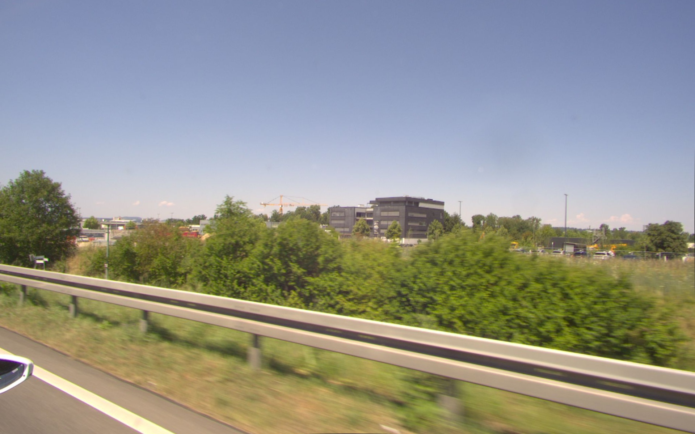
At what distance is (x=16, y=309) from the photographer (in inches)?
240

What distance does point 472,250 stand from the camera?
1353 centimetres

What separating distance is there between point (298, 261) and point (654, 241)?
251 feet

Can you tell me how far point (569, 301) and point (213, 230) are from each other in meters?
18.4

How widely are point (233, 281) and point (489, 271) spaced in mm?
12648

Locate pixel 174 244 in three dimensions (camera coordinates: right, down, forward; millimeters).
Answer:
(-11642, 1336, 23872)

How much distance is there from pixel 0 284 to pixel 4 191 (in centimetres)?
3914

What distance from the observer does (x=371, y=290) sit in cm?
1528

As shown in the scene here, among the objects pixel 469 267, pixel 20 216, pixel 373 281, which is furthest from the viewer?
pixel 20 216

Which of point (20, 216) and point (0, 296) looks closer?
point (0, 296)

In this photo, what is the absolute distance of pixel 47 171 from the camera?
31401mm

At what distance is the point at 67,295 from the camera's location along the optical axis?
21.5 feet

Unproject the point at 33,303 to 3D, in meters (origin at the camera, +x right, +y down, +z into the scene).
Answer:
(-5.88, 1.44, 6.65)

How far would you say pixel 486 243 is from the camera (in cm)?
1320

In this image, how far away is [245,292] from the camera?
18.0 meters

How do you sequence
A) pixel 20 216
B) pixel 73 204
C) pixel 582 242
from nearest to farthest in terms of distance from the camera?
pixel 20 216 < pixel 73 204 < pixel 582 242

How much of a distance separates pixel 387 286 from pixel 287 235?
16.6 feet

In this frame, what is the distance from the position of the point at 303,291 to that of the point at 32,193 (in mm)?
28062

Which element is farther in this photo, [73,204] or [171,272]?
[73,204]

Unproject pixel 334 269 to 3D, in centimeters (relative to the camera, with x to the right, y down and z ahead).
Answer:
(-65, 208, 1688)

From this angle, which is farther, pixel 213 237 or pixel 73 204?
pixel 73 204

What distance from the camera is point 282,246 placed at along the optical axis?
54.6 feet

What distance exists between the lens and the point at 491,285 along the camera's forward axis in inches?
534
